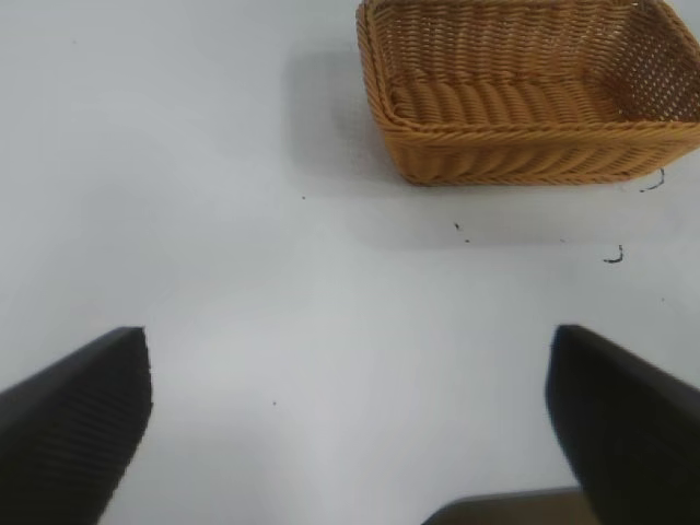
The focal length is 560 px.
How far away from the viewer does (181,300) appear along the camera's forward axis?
1.188 feet

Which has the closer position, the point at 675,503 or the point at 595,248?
the point at 675,503

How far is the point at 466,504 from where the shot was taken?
299 millimetres

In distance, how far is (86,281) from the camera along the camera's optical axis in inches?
14.41

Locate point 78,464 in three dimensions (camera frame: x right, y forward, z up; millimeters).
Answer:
(-47, 96, -36)

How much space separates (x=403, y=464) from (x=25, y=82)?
0.430 m

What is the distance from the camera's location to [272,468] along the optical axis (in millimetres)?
305

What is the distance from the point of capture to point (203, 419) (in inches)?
12.52

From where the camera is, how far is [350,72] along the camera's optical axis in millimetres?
512

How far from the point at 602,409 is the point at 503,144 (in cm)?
28.4

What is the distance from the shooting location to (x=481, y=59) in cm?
49.4

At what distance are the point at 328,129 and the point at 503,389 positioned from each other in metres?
0.249

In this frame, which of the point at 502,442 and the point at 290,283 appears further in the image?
the point at 290,283

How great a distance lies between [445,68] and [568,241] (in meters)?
0.190

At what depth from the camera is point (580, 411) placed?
10.9 centimetres

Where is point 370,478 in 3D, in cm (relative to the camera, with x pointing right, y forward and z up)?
(0.7, 30.5, -12.4)

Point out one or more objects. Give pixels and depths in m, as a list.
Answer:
- basket (525,152): 0.381 m

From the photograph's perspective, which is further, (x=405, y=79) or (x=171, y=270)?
(x=405, y=79)
